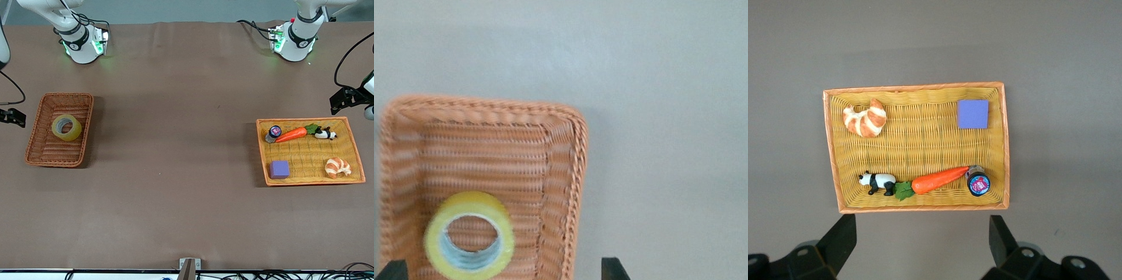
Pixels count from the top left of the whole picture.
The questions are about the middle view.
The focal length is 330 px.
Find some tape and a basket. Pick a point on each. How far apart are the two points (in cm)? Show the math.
Tape: at (469, 202), depth: about 41.3 cm
Basket: at (482, 144), depth: about 43.9 cm
Gap in the image plane: about 7.4 cm
Depth gap = 43.9 - 41.3 = 2.6 cm
Straight-line distance = sqrt(gap in the image plane^2 + depth gap^2) = sqrt(7.4^2 + 2.6^2) = 7.8 cm
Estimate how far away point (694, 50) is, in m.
0.45
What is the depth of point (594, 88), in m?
0.44
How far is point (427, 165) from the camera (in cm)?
43.6
